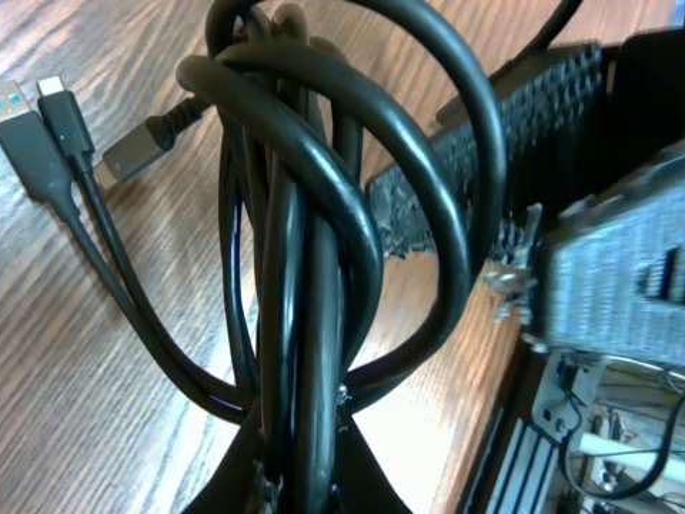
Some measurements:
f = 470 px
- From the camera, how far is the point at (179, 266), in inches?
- 7.4 inches
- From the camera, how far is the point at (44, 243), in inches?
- 6.2 inches
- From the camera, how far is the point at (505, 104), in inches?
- 4.6 inches
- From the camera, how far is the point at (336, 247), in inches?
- 2.5 inches
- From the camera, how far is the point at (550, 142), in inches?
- 5.0 inches
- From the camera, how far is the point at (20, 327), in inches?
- 6.0 inches
